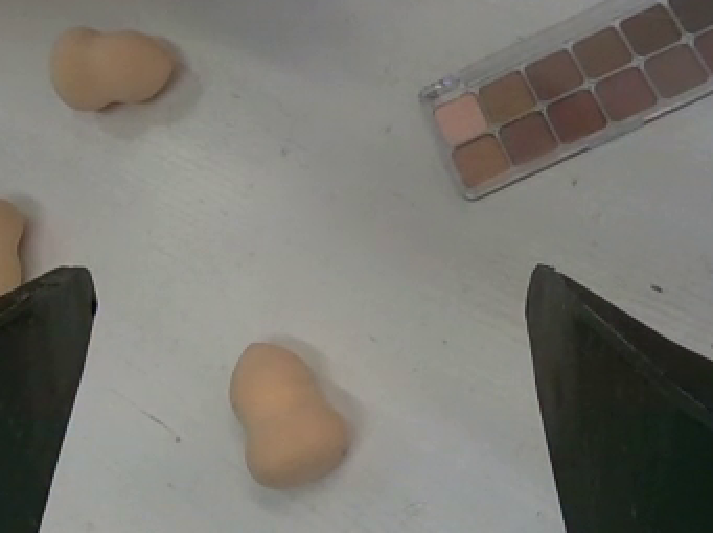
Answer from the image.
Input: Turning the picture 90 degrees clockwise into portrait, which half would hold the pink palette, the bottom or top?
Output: bottom
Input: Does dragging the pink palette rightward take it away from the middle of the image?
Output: yes
